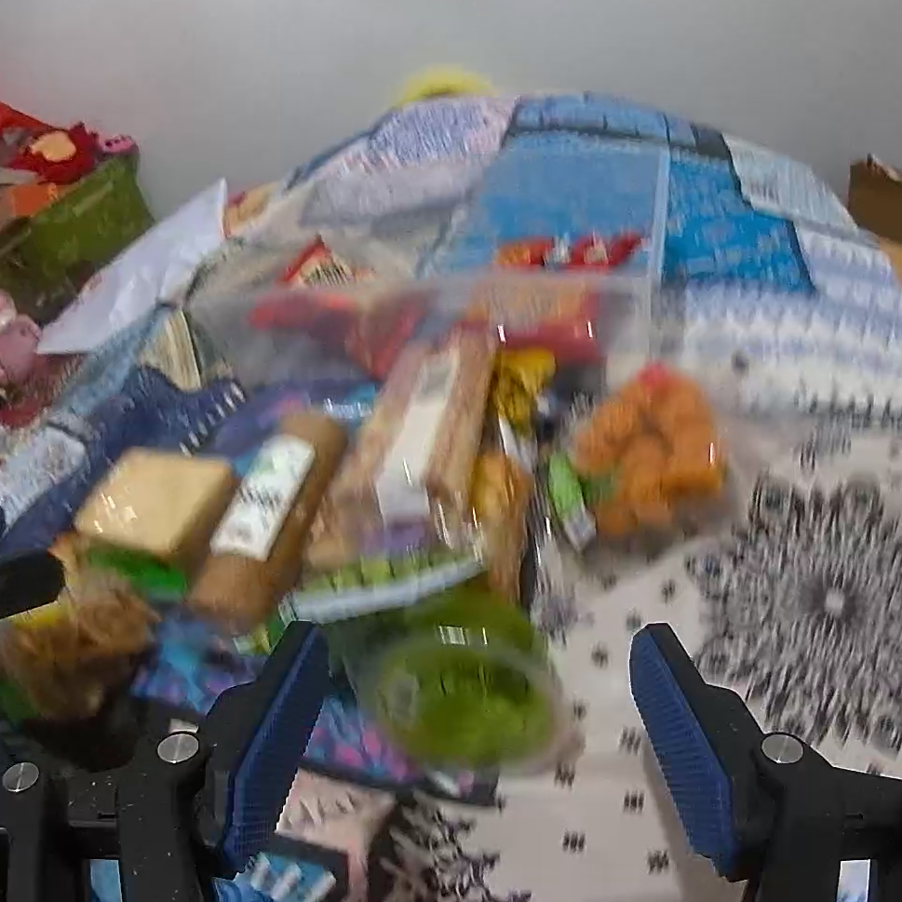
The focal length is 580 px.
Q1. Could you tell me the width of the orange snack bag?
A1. 5.4 cm

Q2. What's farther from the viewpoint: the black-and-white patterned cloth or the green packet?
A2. the black-and-white patterned cloth

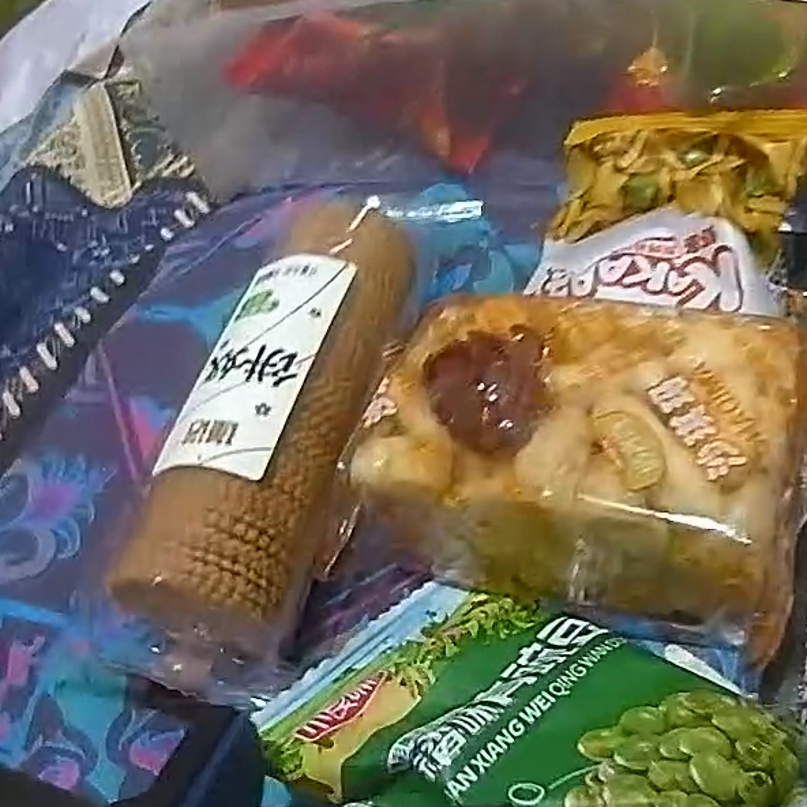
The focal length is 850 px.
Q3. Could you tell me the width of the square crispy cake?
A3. 7.5 cm

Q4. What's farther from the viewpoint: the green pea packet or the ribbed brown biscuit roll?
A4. the ribbed brown biscuit roll

